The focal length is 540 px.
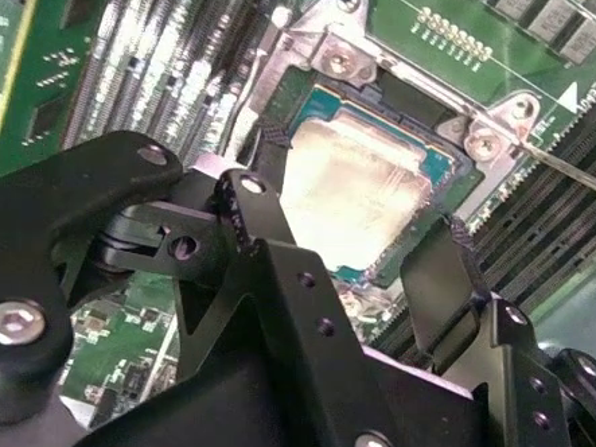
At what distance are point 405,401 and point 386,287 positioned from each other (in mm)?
99

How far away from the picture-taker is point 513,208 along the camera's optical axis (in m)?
0.157

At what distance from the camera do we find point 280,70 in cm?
13.8

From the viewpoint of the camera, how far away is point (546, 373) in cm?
9.6

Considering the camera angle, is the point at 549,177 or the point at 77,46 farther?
the point at 549,177

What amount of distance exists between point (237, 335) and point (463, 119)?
0.088m

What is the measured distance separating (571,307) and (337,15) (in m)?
0.127

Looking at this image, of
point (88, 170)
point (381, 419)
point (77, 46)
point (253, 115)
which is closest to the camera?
point (381, 419)

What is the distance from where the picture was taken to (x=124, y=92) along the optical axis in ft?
0.466

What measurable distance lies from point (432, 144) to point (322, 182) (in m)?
0.032

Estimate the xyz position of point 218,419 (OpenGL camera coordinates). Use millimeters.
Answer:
(-10, -24, -65)

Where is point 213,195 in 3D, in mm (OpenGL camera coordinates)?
(-18, 6, -112)

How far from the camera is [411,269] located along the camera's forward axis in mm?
149

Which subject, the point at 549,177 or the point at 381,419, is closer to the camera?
the point at 381,419

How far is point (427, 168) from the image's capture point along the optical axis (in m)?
0.149

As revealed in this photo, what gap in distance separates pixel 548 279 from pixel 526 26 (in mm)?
88

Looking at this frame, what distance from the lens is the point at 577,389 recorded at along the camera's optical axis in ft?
0.336

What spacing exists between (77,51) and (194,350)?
7.5 centimetres

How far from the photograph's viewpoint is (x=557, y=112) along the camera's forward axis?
143 mm

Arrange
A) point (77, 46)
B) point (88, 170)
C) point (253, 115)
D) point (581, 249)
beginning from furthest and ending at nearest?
point (581, 249) → point (253, 115) → point (77, 46) → point (88, 170)

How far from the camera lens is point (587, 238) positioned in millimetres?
166

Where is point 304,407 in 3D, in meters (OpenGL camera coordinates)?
(0.001, -0.022, -0.065)

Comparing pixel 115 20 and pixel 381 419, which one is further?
pixel 115 20
